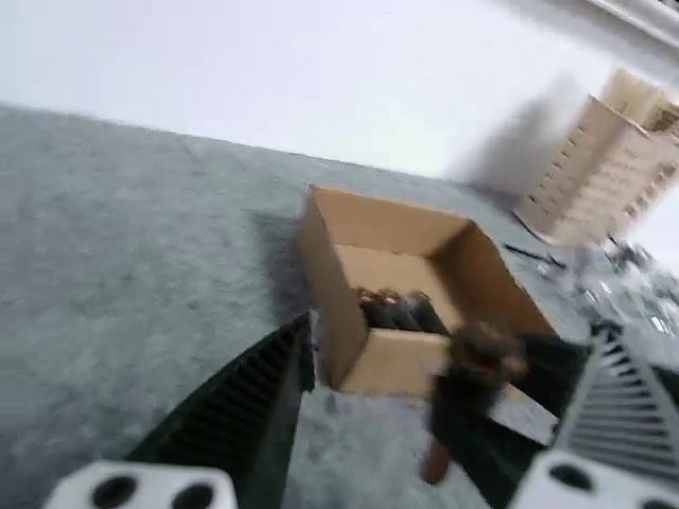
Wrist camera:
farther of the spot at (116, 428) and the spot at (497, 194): The spot at (497, 194)
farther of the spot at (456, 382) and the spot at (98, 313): The spot at (98, 313)
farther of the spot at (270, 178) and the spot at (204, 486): The spot at (270, 178)
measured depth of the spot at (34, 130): 365mm
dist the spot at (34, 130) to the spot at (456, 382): 377mm
